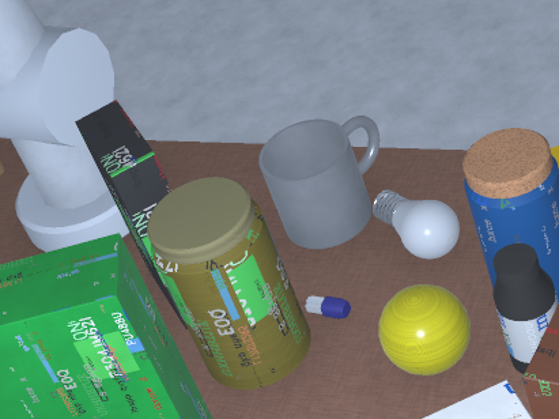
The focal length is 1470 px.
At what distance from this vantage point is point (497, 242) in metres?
1.059

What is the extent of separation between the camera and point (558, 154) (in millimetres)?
1200

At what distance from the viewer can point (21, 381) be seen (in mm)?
991

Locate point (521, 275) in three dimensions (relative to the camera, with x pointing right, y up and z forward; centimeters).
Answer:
(16.3, -4.5, 100.2)

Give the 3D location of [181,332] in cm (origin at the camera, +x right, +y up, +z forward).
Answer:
(-8.0, -10.1, 120.4)

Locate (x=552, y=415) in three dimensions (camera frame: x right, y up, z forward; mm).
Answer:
(160, -121, 865)

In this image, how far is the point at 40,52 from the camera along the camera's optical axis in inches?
47.56

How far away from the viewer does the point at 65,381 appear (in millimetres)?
993

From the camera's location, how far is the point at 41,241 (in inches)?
51.96

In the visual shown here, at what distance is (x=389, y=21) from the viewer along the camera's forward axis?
2.639 m

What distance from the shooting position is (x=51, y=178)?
129.3 centimetres

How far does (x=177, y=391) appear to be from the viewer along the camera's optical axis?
103.4cm
